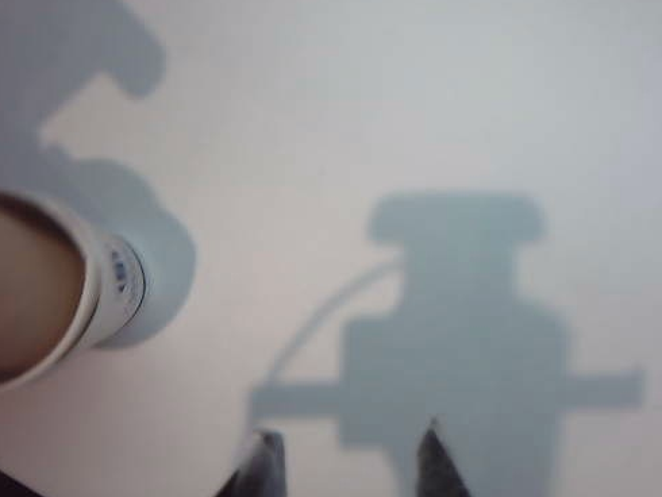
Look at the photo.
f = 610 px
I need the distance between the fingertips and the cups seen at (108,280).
Around 0.186 m.
